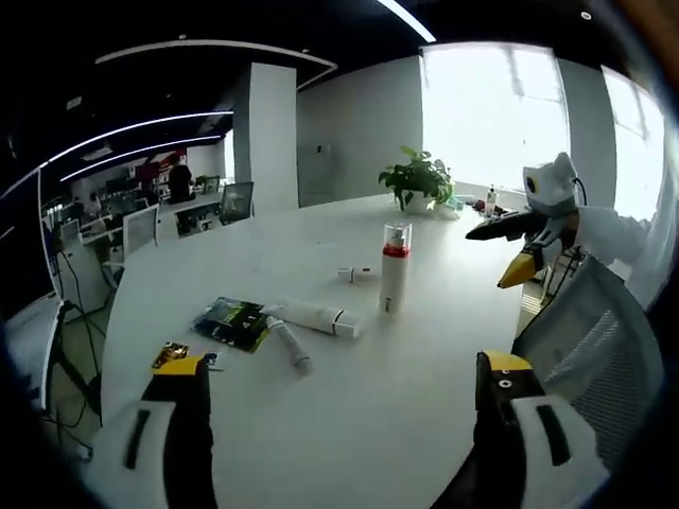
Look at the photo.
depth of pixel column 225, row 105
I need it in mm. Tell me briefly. It's 3591 millimeters away.
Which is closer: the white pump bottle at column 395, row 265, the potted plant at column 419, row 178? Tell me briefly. I'd say the white pump bottle.
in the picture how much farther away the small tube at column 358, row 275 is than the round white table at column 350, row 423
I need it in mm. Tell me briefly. by 285 millimeters
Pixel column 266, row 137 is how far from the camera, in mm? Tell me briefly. 2556 millimeters from the camera.
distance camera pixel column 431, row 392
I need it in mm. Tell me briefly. Around 227 millimeters.
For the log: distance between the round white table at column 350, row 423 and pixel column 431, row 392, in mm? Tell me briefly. The distance is about 108 millimeters.
